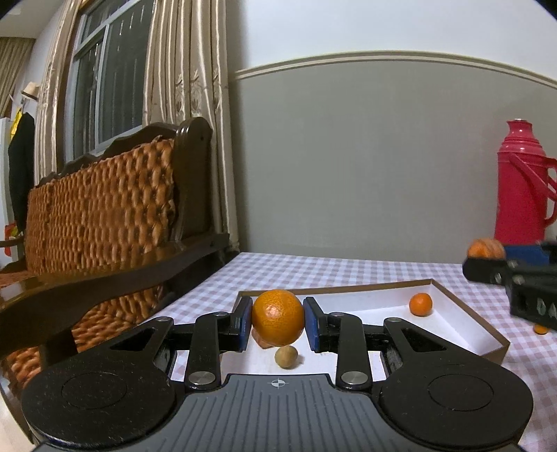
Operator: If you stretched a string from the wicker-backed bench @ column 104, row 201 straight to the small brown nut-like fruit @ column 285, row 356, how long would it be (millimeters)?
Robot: 783 mm.
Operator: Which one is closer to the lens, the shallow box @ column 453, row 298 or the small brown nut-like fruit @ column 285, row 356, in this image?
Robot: The small brown nut-like fruit.
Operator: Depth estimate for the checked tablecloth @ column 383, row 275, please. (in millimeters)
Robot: 537 mm.
